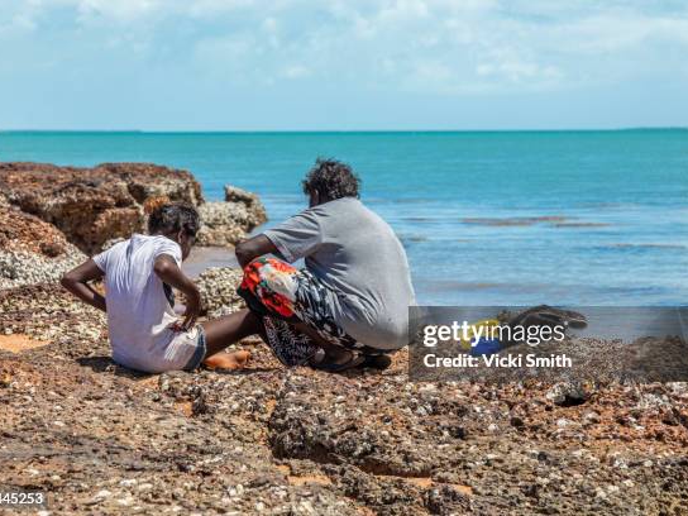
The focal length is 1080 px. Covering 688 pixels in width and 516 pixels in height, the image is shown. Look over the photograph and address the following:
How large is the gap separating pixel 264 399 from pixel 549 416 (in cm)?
138

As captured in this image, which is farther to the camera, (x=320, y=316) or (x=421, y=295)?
(x=421, y=295)

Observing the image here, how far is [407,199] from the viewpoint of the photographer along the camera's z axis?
37698 mm

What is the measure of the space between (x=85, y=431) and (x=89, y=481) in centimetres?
66

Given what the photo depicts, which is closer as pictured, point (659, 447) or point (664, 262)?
point (659, 447)

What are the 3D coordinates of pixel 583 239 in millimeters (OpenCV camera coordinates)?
(4751, -364, 21382)

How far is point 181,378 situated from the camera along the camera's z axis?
5.81 m

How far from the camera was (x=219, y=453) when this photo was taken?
443 cm

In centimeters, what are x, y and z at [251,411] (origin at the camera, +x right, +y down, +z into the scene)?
(-45, 74, 518)

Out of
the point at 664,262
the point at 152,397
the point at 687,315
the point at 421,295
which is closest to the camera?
the point at 152,397

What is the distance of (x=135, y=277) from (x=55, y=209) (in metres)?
7.34

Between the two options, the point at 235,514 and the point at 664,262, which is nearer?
the point at 235,514

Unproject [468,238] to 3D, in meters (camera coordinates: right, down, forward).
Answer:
(2.50, -0.39, 21.62)

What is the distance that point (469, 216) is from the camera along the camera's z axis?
92.8 ft

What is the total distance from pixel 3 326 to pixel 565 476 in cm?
485

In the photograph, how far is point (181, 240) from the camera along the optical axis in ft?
20.3

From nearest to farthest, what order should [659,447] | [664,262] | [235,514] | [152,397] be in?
1. [235,514]
2. [659,447]
3. [152,397]
4. [664,262]

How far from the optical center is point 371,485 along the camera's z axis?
4.20 meters

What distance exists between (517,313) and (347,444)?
3.43 metres

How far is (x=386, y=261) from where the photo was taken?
20.2 feet

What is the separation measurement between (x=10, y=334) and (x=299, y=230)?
2.70 m

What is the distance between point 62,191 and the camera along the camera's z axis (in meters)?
13.2

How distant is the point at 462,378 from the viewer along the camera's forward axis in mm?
5882
